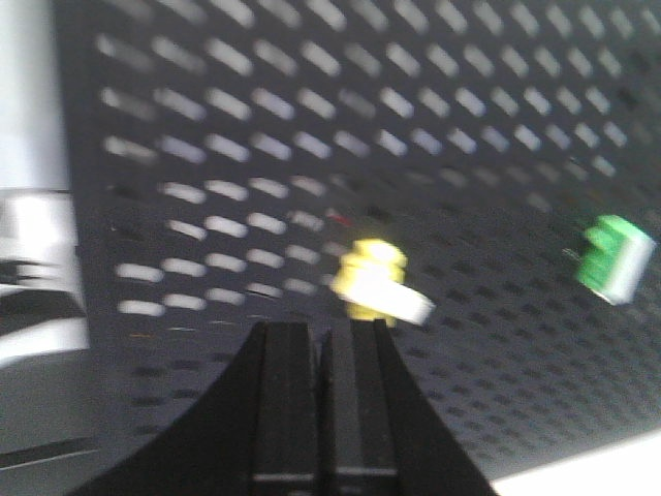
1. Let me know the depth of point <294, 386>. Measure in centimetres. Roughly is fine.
9 centimetres
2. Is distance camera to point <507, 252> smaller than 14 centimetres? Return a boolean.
false
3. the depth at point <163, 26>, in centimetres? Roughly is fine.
17 centimetres
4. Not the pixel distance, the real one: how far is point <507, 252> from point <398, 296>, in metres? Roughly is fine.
0.07 metres
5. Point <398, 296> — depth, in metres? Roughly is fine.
0.22 metres
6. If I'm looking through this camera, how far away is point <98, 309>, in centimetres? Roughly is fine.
20 centimetres
